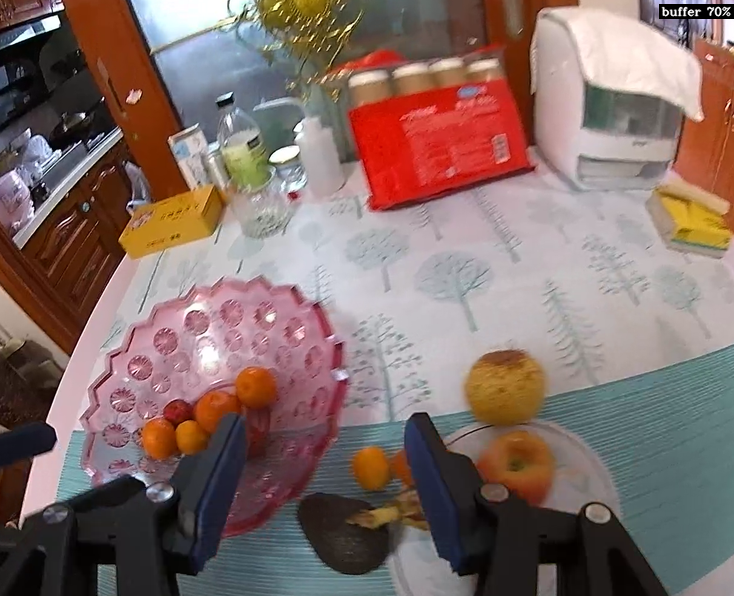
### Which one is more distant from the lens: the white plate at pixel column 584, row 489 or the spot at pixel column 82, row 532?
the white plate at pixel column 584, row 489

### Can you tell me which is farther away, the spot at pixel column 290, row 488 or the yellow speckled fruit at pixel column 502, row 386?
the yellow speckled fruit at pixel column 502, row 386

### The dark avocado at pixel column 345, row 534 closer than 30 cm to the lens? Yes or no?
yes

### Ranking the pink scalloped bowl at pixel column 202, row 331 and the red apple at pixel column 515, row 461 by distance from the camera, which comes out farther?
the pink scalloped bowl

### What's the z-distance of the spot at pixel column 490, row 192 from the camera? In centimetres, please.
54.9 cm

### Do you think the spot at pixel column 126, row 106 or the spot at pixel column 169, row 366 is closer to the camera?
the spot at pixel column 169, row 366

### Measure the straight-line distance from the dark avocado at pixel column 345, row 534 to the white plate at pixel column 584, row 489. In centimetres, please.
20.8 cm

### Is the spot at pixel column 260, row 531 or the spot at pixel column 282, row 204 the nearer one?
the spot at pixel column 260, row 531

